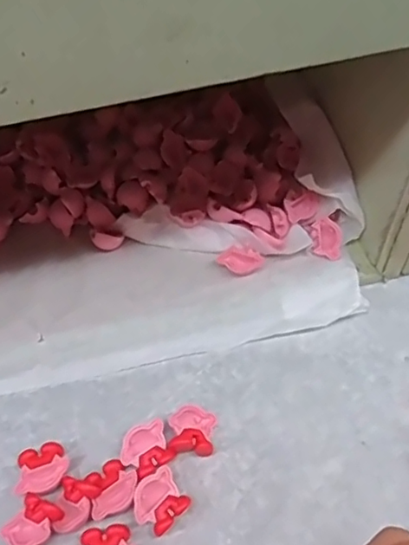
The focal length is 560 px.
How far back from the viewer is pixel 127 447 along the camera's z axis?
1.269ft

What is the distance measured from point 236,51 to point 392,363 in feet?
0.914

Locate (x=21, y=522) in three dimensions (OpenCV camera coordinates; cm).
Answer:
(-12.2, 16.7, 36.1)

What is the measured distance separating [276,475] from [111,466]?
0.379ft

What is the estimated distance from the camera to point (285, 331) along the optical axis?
453 mm

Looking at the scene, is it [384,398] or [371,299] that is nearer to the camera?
[384,398]

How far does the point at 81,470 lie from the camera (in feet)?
1.260

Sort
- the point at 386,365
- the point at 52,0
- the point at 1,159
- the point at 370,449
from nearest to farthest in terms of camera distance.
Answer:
the point at 52,0 < the point at 370,449 < the point at 386,365 < the point at 1,159

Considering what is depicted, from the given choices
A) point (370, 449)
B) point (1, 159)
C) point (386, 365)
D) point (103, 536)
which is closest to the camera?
point (103, 536)

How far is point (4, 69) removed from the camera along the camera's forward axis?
0.798ft

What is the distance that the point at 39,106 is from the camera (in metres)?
0.260

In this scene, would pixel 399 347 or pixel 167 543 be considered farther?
pixel 399 347

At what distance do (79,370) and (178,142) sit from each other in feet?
0.714

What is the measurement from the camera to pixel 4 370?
16.88 inches

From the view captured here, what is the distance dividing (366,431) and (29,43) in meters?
0.333

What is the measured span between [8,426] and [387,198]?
0.336 metres

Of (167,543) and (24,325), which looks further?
(24,325)

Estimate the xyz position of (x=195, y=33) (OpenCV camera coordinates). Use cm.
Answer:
(-0.4, -10.8, 25.5)

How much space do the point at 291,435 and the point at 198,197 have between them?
0.213 meters

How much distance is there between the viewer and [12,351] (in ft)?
1.421

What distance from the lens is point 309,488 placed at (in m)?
0.379

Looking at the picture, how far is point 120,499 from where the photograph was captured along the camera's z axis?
36.5 cm

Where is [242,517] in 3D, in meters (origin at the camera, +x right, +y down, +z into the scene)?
(0.025, 0.165, 0.370)
